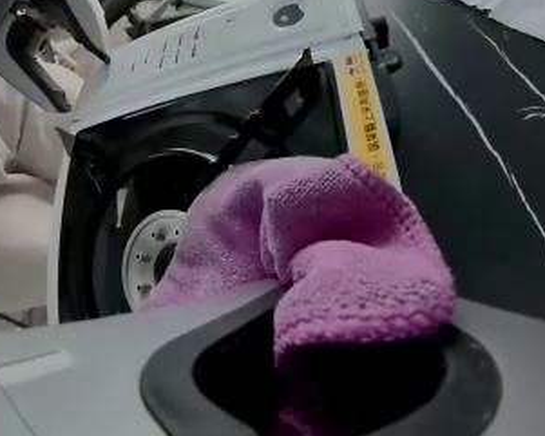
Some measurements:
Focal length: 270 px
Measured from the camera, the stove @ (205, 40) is 168mm away.
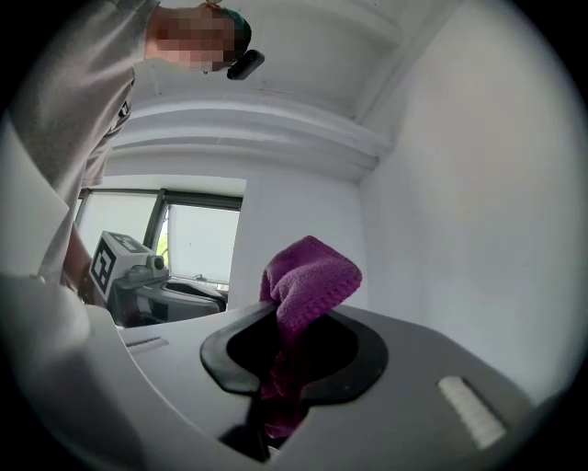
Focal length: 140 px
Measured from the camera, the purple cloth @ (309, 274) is 84mm away.
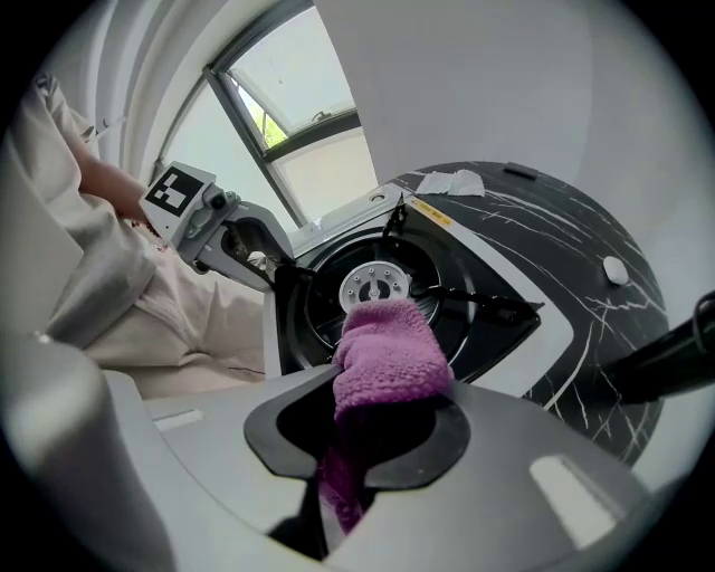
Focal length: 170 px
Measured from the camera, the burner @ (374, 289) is 168mm away.
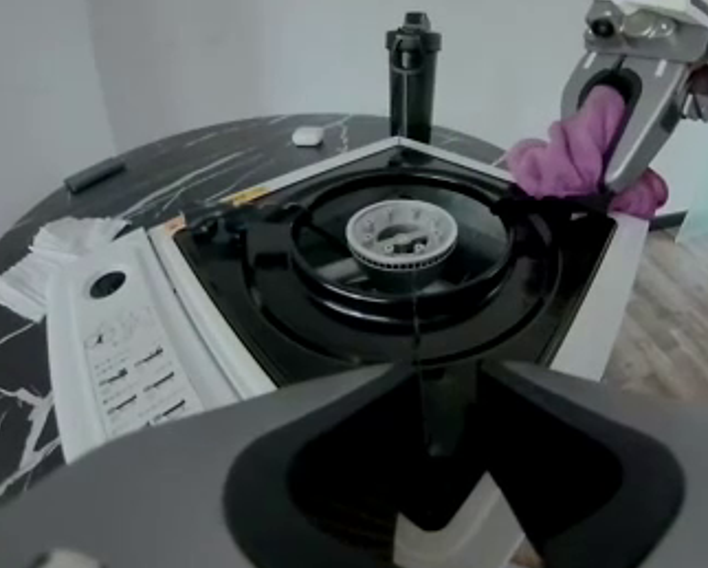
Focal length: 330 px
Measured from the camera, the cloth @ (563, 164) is 175mm away.
